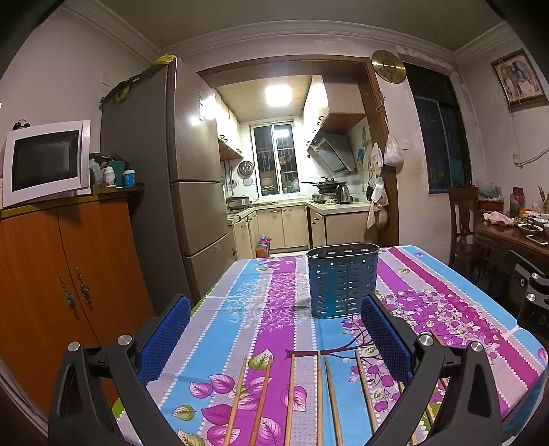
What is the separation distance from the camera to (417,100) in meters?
1.34

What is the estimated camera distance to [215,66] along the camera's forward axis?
1310 millimetres

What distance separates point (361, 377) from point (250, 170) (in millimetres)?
3640

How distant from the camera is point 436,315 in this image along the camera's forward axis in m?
0.33

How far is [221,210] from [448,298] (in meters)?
1.28

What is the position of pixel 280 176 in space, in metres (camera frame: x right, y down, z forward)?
(0.117, -1.030, 3.720)

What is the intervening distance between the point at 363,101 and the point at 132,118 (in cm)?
186.2

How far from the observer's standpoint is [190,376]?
0.28m

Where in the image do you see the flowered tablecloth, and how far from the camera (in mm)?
(240, 309), 501 mm

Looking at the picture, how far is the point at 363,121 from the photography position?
1.76 meters

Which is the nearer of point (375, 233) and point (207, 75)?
point (207, 75)

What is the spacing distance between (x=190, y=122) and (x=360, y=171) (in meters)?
1.86

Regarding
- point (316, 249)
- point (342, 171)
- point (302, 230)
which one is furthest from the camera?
point (302, 230)

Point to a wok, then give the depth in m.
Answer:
(324, 184), 2.408 m

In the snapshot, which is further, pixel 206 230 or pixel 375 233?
pixel 375 233

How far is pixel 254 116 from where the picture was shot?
3.23m

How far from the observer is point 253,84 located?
6.864ft

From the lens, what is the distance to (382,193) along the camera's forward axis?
153.7cm

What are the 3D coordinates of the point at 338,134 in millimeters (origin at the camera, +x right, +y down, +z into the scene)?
(785, -1193, 2265)

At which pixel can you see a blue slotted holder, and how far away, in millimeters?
(343, 280), 401 millimeters
